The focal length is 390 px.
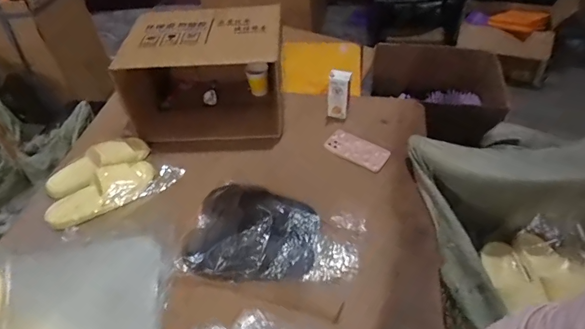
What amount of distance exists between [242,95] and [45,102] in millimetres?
1216

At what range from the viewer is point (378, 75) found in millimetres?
1622

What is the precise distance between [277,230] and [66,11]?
1578mm

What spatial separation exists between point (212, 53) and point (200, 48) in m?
0.033

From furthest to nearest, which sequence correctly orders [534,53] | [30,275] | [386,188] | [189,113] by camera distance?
1. [534,53]
2. [189,113]
3. [386,188]
4. [30,275]

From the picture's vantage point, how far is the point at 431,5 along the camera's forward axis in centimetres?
197.2

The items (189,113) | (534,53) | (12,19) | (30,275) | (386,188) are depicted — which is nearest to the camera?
(30,275)

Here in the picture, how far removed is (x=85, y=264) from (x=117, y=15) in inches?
90.26

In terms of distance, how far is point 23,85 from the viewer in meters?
1.780

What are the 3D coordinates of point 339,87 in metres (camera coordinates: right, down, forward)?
(0.117, -0.190, 0.968)

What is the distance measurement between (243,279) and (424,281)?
0.399m

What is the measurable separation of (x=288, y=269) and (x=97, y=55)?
5.214ft

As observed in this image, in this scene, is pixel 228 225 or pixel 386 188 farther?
pixel 386 188

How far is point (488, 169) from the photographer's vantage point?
0.821 m

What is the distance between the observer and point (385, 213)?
3.007ft

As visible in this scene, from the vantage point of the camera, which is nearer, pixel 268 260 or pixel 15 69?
pixel 268 260

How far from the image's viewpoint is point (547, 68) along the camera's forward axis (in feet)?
6.991

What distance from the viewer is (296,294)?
0.743m

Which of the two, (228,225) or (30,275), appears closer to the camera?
(30,275)

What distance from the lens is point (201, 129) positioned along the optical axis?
1.131 metres

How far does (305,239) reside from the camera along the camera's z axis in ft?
2.273

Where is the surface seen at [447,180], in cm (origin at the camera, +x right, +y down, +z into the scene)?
(35.0, 3.6, 88.1)

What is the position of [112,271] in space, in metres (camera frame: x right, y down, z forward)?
(-0.324, 0.194, 0.705)
